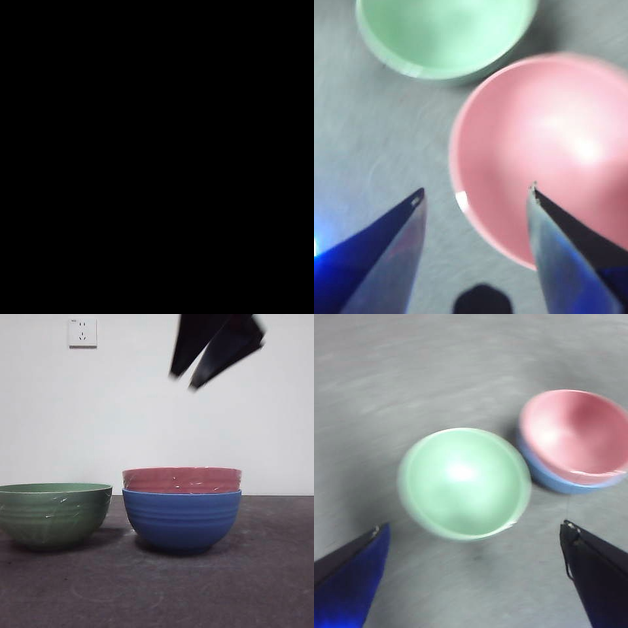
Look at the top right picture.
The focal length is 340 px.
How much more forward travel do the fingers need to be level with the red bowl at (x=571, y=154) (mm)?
157 millimeters.
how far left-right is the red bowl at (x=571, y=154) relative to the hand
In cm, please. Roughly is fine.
Right by 8 centimeters.
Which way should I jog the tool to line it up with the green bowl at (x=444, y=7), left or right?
Left.
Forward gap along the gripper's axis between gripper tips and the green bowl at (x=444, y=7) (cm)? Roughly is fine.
25 centimeters.
